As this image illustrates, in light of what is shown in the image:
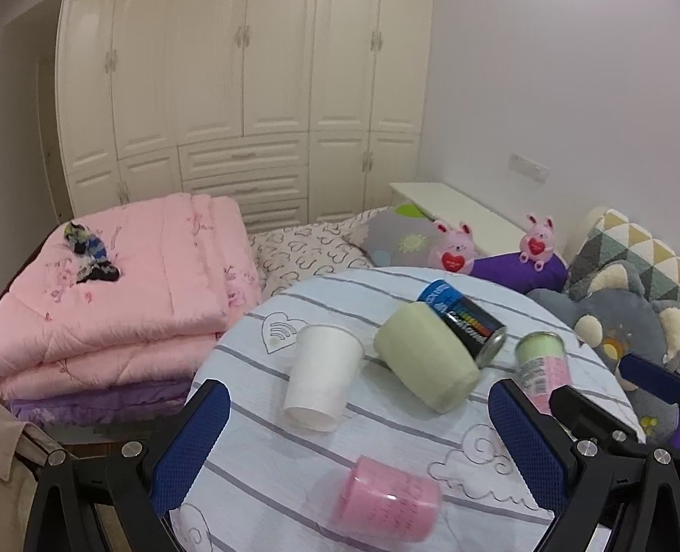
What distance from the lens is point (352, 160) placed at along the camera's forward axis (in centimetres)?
195.4

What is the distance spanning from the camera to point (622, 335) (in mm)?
563

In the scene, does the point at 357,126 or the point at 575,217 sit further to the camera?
the point at 357,126

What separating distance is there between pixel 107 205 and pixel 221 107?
910mm

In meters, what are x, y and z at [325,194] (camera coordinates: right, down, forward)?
(-0.098, -0.540, 2.018)

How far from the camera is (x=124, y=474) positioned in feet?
0.171

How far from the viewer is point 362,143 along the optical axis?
1.910 meters

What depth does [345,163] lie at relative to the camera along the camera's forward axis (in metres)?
1.947

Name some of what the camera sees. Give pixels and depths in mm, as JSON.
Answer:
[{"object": "white wardrobe", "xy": [242, 84], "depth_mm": 1468}, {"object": "folded pink quilt", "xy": [120, 303], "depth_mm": 646}, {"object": "white paper cup", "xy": [321, 376], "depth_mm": 267}, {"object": "pink cup", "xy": [387, 498], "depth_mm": 173}, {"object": "round table", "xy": [273, 465], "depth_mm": 239}, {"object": "pale green cup", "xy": [427, 356], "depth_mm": 288}]

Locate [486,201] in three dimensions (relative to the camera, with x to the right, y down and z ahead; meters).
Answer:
(0.788, -0.416, 1.538)

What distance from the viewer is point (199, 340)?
2.321 ft

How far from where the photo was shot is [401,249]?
122.7cm

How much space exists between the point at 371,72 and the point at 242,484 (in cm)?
205.4

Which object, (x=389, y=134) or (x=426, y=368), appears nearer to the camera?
(x=426, y=368)

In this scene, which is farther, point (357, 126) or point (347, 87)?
point (357, 126)

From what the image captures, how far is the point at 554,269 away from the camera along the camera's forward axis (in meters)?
0.832

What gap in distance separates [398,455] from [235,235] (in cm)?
103.9

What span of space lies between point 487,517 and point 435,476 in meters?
0.066
